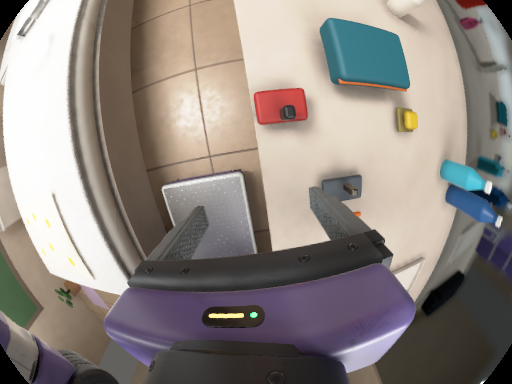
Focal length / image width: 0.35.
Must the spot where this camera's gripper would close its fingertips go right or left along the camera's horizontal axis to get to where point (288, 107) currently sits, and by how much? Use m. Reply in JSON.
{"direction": "right", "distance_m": 0.044}

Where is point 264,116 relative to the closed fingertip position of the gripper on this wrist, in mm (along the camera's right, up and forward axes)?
(13, 141, 95)

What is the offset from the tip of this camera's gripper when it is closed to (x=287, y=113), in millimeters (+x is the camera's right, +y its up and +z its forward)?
(43, 125, 45)

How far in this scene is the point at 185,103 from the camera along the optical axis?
997 millimetres

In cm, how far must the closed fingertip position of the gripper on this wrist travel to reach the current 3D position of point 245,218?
89.3

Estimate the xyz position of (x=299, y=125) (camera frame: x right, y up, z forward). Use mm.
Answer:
(85, 130, 328)

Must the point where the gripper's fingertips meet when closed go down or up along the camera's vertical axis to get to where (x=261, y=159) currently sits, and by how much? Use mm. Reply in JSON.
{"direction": "up", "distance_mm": 80}

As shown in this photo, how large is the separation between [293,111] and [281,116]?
2.9 centimetres

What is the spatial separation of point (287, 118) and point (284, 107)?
0.64 inches

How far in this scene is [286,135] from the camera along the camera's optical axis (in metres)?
0.335

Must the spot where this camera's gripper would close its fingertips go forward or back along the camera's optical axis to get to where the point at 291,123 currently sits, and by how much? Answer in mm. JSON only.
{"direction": "forward", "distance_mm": 142}

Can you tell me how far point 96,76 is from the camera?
49.2cm

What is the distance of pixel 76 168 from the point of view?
0.482 m

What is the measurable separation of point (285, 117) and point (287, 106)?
1.6cm

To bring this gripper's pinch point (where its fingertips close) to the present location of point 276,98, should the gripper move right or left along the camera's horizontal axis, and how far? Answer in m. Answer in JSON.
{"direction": "right", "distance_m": 0.033}

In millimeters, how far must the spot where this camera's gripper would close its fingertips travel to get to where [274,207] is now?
205

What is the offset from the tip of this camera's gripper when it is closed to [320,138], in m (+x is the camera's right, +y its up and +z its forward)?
(0.130, 0.124, 0.152)

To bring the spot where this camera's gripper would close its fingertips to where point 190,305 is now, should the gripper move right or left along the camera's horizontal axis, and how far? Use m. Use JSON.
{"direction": "left", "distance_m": 0.023}

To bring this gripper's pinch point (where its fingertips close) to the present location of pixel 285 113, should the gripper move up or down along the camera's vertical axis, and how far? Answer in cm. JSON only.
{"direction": "up", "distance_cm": 12.5}

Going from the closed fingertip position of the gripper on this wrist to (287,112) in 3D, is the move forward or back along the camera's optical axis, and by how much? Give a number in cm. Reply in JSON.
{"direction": "forward", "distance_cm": 4.4}
